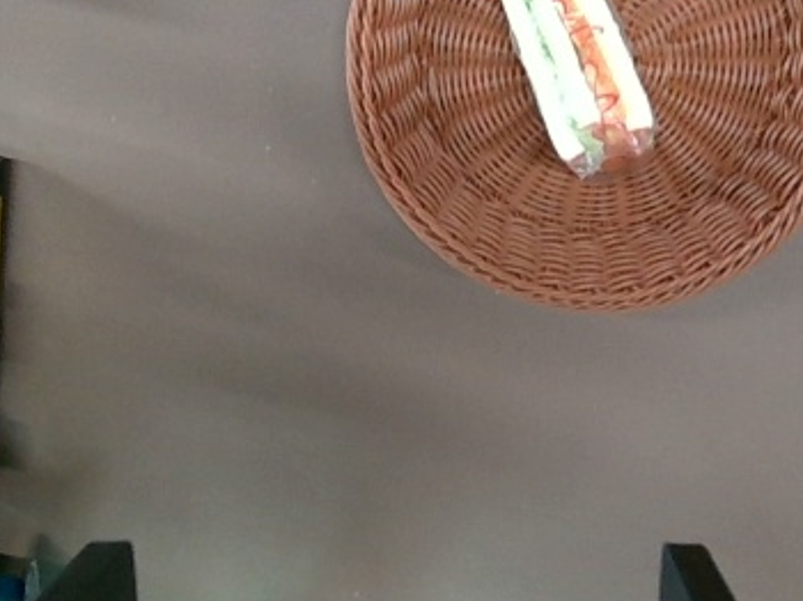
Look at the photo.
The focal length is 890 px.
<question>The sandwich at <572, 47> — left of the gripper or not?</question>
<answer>no</answer>
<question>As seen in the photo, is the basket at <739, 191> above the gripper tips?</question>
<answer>Yes.</answer>
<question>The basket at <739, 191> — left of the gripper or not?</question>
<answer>no</answer>
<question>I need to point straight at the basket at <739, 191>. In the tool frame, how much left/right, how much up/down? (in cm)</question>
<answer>To center the basket at <739, 191> on the tool axis, the gripper moves 17.9 centimeters to the right and 3.7 centimeters up.</answer>
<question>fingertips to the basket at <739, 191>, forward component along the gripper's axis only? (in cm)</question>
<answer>I'd say 39.3 centimeters.</answer>
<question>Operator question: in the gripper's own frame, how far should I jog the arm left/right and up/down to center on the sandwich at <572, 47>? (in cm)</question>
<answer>Shift 6.6 centimeters to the right and 11.7 centimeters up.</answer>
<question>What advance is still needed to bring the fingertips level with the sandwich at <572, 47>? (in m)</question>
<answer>0.317 meters from the fingertips.</answer>
